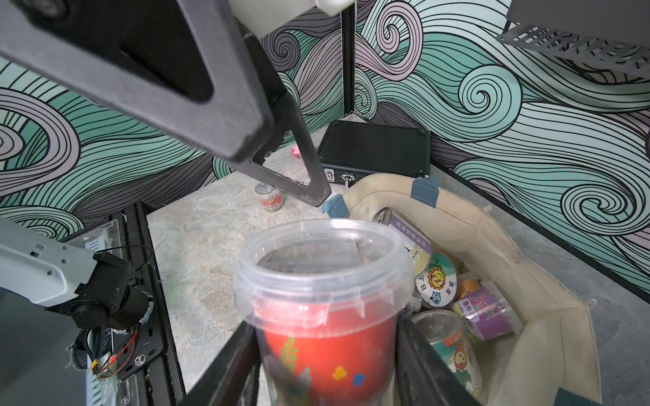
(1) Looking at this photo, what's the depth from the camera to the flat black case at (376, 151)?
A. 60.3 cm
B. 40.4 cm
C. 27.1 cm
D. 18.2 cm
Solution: A.
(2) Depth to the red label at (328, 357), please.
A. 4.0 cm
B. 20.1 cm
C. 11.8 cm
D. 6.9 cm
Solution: D.
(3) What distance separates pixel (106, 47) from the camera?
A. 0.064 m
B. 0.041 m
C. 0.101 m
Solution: A.
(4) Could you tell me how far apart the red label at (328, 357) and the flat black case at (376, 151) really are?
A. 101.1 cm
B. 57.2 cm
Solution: B.
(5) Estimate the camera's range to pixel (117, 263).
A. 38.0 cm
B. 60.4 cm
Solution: A.
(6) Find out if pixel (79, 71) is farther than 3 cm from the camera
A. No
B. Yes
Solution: B.
